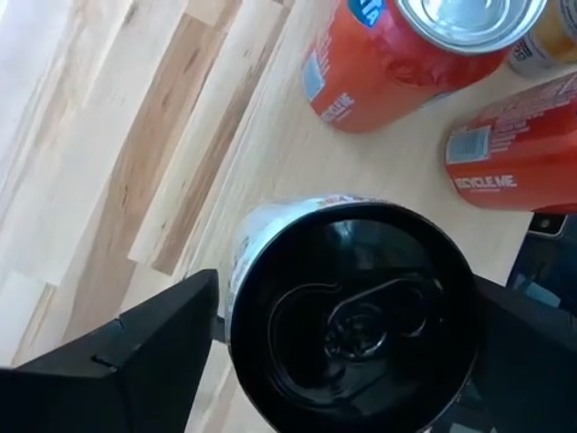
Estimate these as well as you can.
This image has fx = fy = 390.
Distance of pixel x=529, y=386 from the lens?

0.071 m

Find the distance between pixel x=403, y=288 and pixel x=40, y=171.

0.368 m

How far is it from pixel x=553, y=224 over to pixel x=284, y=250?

0.392 m

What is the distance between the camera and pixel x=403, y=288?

0.086 m

